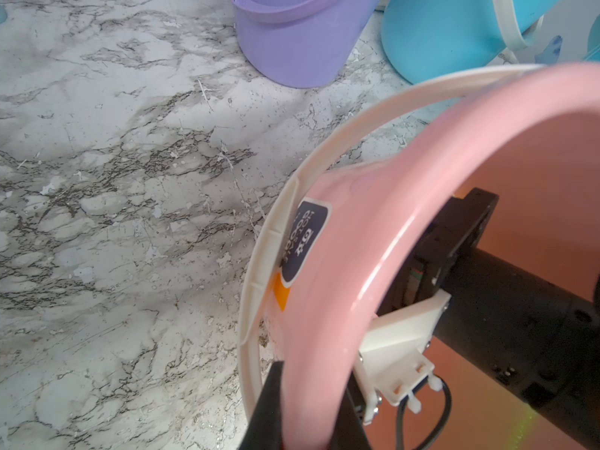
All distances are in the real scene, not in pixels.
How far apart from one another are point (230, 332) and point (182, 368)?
50 millimetres

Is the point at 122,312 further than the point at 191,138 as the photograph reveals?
No

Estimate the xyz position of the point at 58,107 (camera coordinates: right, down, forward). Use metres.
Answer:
(-0.257, -0.118, 0.269)

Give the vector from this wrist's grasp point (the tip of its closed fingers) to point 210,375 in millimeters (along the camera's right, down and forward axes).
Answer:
(-84, 81, 141)

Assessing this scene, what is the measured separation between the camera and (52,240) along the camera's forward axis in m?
0.23

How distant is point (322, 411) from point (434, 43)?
16.66 inches

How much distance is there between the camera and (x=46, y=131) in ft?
0.85

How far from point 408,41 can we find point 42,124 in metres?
0.45

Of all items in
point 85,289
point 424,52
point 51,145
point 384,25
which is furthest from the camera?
point 384,25

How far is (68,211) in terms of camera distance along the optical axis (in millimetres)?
244

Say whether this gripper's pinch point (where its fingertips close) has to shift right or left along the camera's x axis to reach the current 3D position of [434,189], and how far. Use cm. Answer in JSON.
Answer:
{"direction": "right", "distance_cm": 3.2}

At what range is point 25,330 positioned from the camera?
0.698 ft

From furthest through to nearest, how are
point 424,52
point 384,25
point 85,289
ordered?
point 384,25 > point 424,52 > point 85,289

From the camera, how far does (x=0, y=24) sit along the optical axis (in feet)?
0.91

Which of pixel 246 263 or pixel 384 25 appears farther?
pixel 384 25

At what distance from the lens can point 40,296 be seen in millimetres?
222

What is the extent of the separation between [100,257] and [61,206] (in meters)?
0.06

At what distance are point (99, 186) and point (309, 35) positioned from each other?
0.26m

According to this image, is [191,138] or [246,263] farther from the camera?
[191,138]

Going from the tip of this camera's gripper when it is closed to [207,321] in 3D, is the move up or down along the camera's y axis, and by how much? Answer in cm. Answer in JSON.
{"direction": "down", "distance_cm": 3.7}

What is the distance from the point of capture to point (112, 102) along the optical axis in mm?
284

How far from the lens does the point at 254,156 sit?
1.006 feet

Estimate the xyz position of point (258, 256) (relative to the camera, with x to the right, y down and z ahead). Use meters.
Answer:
(-0.021, 0.015, 0.125)

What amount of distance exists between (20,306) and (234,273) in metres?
0.18

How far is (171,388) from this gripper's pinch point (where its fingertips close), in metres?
0.20

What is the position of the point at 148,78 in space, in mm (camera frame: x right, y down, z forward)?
(-180, -163, 302)

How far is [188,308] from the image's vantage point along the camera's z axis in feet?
0.81
